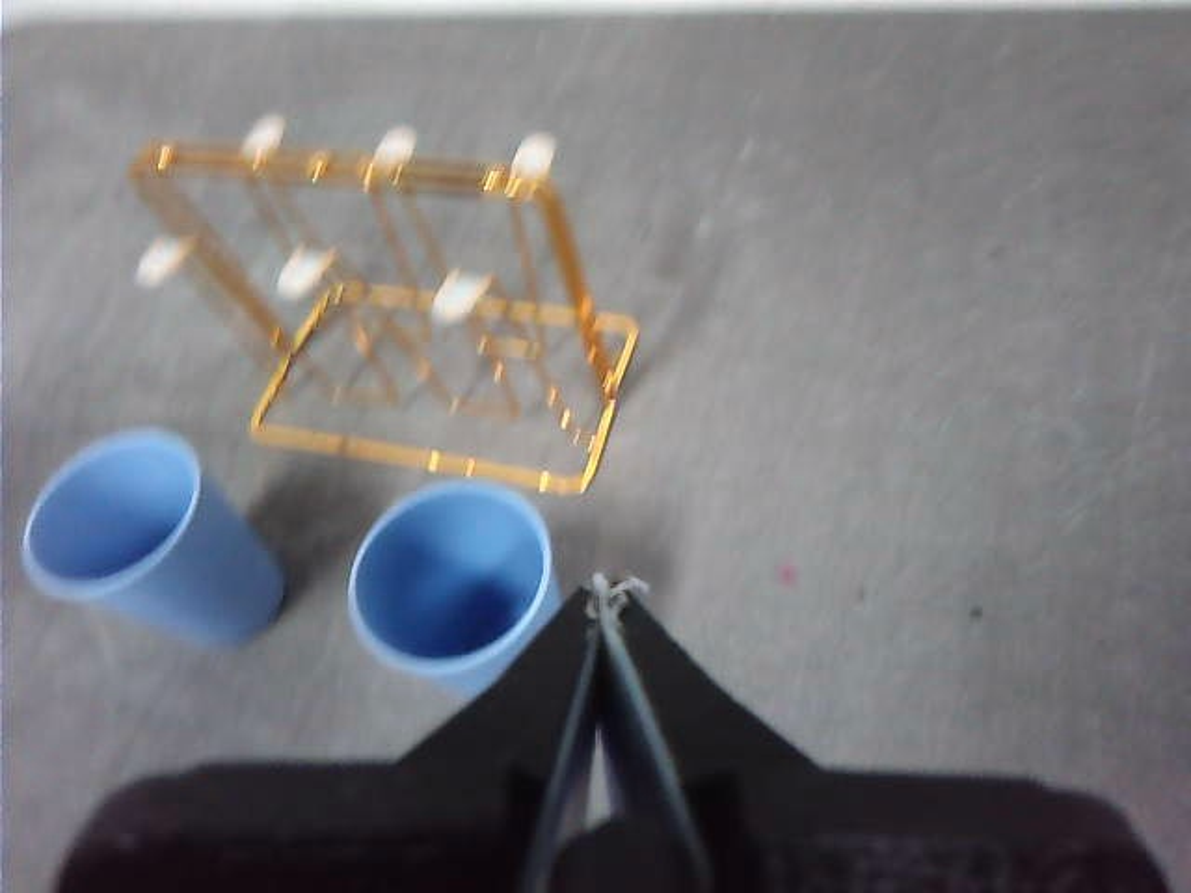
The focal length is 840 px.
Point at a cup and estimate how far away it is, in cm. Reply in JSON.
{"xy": [134, 534], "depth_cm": 43.7}
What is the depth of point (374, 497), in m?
0.49
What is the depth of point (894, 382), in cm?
48.3
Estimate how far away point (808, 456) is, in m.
0.47
